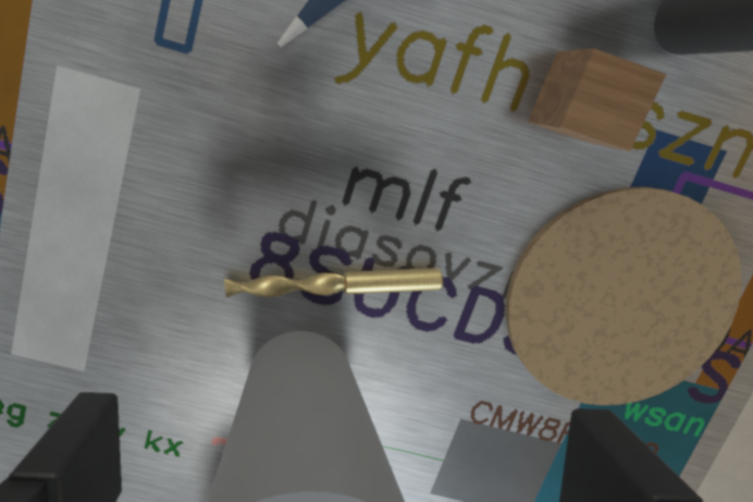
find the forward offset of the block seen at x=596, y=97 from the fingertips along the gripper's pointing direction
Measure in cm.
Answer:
8.8 cm
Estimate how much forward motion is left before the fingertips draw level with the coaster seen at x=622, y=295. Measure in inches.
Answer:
4.7 in
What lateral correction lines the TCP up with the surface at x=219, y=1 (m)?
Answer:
Left: 0.041 m
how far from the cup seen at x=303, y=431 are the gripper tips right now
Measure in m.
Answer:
0.040 m
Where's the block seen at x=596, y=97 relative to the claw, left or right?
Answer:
Right
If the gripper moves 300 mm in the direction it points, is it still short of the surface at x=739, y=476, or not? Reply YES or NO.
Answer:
NO
